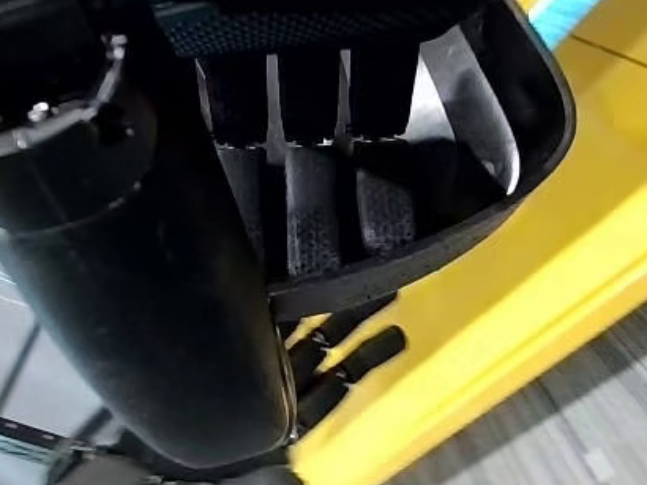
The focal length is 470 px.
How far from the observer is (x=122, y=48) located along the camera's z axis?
4.9 centimetres

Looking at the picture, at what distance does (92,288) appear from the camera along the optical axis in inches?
2.30

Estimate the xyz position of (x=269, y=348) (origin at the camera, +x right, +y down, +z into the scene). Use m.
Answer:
(-0.010, 0.018, 0.085)

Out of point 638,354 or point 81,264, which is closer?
point 81,264

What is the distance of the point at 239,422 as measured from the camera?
0.088 metres

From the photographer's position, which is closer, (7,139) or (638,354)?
(7,139)

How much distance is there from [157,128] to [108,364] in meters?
0.038

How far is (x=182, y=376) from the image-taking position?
0.244ft

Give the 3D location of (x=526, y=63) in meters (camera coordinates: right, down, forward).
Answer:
(0.057, -0.052, 0.145)

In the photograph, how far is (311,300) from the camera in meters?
0.101

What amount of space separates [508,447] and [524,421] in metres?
0.055

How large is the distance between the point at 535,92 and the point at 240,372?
11.6cm

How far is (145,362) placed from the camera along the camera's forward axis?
0.070 metres

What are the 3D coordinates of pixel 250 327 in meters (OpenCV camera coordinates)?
(-0.012, 0.014, 0.077)

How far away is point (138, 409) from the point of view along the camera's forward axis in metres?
0.078

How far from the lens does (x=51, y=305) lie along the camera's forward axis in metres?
0.060

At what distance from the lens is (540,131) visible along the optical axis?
140 mm

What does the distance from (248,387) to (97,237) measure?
4.2 centimetres
